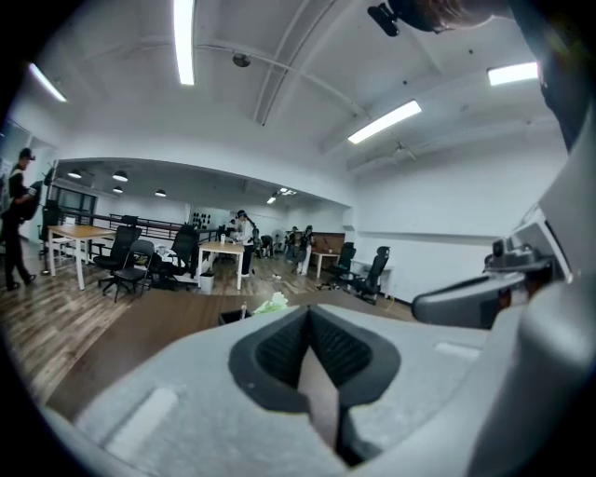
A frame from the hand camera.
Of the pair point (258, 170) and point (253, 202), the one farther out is point (253, 202).
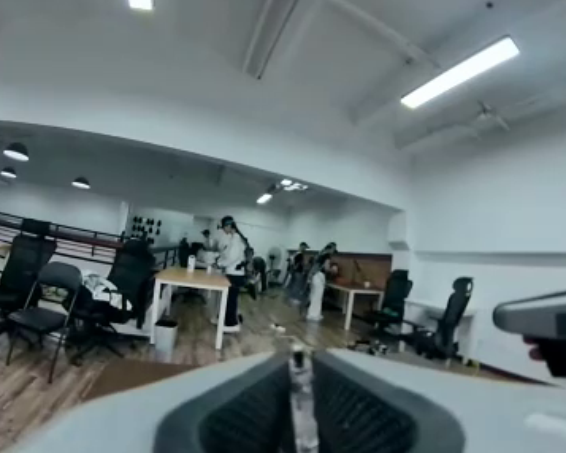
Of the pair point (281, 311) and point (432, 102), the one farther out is point (281, 311).
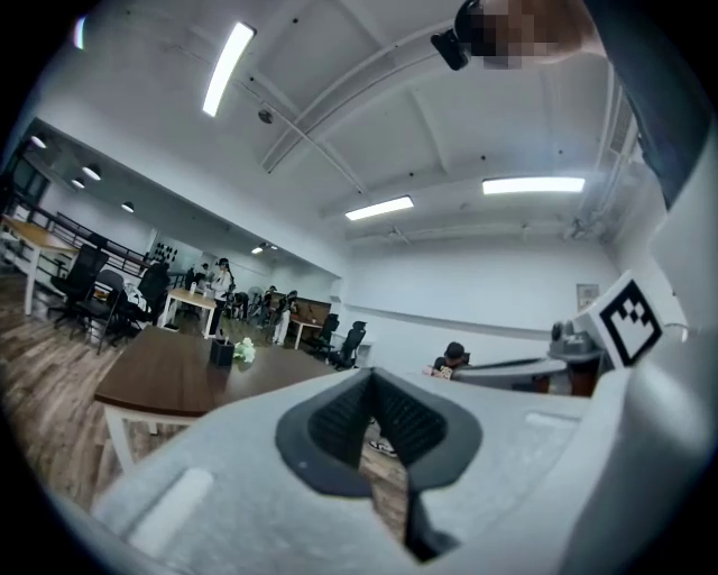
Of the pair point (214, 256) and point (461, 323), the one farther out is point (214, 256).
